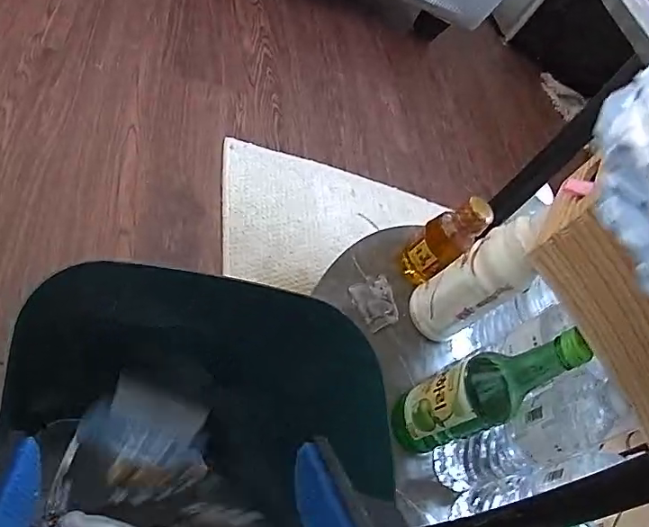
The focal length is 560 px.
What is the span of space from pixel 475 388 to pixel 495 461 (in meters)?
0.092

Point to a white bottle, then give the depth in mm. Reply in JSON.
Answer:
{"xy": [468, 285], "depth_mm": 526}

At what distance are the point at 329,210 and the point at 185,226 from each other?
0.224 m

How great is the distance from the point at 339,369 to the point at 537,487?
0.759 ft

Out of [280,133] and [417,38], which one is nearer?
[280,133]

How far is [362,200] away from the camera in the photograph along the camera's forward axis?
851 millimetres

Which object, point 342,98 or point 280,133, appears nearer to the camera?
point 280,133

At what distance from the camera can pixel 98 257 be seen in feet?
1.928

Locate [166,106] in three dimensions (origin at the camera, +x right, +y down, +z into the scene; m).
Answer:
(-0.219, -0.230, 0.755)

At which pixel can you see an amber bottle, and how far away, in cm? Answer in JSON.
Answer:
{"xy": [441, 240], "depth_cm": 57.1}

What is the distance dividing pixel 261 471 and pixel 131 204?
0.369 meters

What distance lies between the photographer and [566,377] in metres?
0.413

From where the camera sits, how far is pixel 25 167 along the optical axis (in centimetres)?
59.4

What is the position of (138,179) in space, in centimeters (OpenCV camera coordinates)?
(-23.2, -10.9, 66.8)

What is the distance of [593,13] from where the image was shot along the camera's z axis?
148.6 centimetres

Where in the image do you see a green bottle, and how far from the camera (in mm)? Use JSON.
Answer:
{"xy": [486, 402], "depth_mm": 431}

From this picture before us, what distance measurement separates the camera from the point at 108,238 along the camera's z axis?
0.605 meters

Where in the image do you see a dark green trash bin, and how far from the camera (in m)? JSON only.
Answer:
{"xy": [198, 285], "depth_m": 0.314}

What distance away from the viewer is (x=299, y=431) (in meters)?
0.406

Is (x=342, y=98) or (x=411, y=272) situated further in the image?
(x=342, y=98)

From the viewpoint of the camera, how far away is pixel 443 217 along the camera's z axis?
1.877 ft
